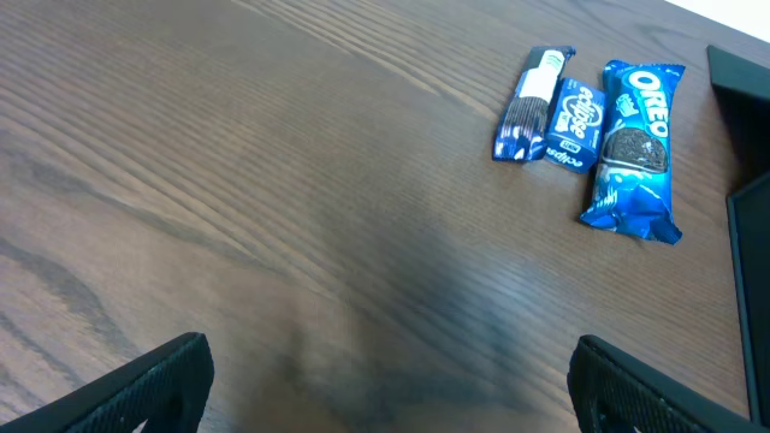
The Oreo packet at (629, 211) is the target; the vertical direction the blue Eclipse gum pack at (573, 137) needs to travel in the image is down.
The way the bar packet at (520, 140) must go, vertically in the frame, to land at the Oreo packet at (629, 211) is down.
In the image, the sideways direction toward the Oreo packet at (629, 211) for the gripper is right.
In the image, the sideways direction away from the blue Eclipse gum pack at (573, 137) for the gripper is left.
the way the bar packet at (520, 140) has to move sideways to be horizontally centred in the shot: left.
